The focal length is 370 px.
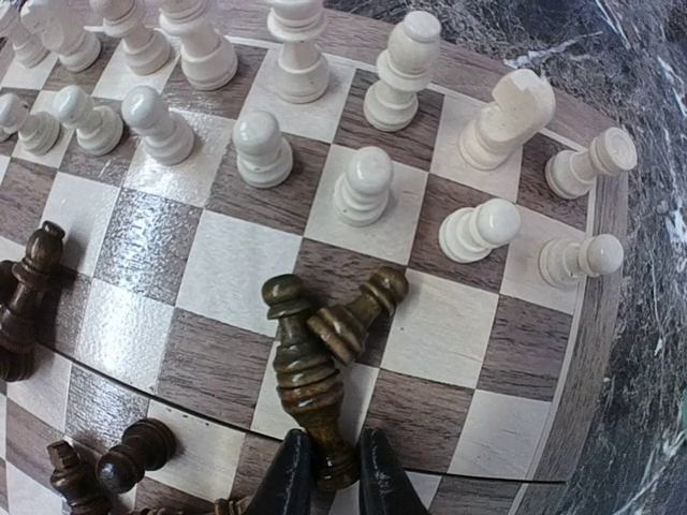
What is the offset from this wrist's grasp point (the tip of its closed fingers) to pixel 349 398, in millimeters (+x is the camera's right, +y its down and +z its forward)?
(4, -13, 5)

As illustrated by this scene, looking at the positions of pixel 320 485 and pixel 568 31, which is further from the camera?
pixel 568 31

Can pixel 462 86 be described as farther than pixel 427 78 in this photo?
Yes

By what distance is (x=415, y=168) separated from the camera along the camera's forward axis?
10.7 centimetres

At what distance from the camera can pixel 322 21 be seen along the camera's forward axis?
0.254 feet

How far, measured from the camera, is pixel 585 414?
3.96 inches

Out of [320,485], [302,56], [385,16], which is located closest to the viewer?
[320,485]

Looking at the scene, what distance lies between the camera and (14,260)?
0.098 meters

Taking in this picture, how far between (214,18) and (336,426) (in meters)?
0.140

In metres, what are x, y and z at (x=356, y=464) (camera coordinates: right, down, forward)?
(0.005, 0.046, 0.073)

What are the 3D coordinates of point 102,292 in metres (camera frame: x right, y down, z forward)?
(-0.072, 0.011, 0.099)

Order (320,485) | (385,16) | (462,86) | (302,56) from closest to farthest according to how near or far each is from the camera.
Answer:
(320,485) < (302,56) < (462,86) < (385,16)

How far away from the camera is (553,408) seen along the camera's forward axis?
0.330 feet

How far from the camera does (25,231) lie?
99mm

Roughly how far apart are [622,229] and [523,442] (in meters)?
0.086

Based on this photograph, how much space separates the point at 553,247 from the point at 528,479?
0.078 meters

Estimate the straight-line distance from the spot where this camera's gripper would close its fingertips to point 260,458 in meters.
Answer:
0.023

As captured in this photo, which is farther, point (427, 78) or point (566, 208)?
point (566, 208)

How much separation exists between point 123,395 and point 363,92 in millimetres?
121

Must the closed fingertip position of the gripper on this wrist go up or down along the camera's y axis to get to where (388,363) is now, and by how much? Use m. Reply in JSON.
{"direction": "up", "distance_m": 0.022}

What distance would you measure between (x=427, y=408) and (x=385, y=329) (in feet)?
0.089

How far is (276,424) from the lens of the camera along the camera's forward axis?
97 mm

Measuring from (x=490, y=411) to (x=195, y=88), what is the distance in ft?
0.455

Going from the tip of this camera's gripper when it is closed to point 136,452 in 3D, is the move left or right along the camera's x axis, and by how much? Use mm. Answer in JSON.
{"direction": "left", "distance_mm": 52}

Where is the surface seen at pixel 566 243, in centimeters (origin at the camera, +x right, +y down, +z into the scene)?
(7.1, -0.5, 9.7)

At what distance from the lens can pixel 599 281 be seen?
4.17 inches

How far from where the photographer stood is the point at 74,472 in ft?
0.271
